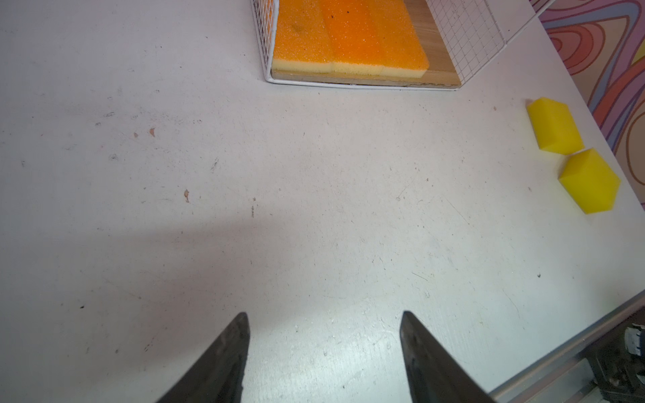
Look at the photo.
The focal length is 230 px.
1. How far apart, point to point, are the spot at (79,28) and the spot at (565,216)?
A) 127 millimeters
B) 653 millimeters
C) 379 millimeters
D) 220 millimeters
B) 653 millimeters
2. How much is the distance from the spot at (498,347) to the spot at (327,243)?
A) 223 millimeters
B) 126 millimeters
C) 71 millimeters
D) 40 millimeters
A) 223 millimeters
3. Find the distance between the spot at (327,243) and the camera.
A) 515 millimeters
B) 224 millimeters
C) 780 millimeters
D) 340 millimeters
B) 224 millimeters
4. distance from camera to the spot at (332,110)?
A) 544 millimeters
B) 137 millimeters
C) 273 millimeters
C) 273 millimeters
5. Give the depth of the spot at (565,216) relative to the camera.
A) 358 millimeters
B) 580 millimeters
A) 358 millimeters
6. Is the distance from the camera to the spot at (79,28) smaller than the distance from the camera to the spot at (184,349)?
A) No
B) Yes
A) No
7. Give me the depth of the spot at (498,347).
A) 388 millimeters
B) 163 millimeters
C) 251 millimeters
C) 251 millimeters
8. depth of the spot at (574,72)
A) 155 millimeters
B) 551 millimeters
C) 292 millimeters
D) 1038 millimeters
B) 551 millimeters
